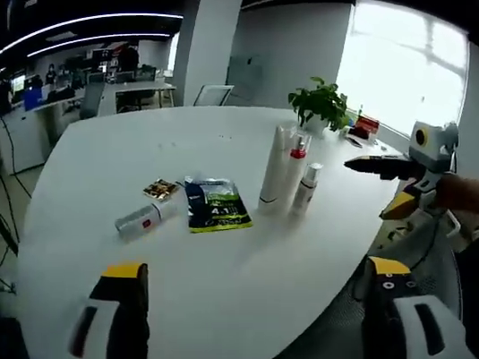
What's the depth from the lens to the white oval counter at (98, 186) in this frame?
33.6 cm

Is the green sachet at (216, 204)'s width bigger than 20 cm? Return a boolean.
false

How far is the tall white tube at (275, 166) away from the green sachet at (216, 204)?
14.4 cm

